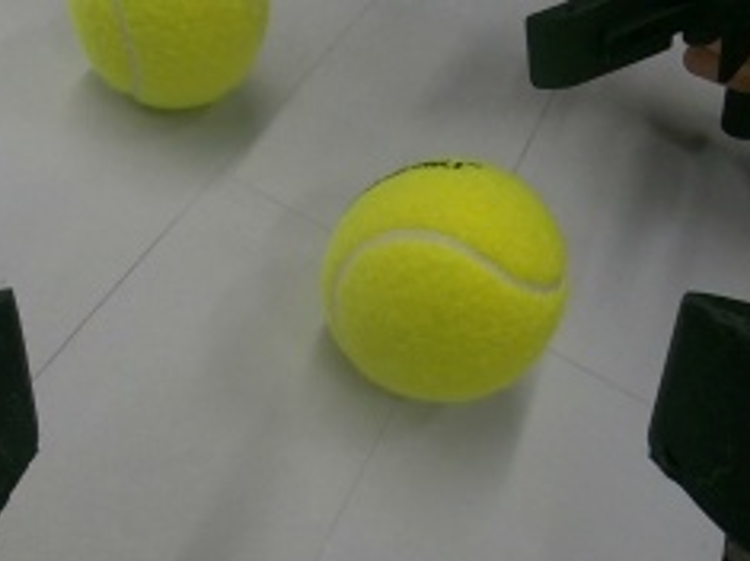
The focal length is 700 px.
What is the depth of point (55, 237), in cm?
21.7
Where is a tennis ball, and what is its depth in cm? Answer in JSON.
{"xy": [442, 262], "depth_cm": 16.4}
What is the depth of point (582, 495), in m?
0.208
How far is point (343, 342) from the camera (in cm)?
19.1
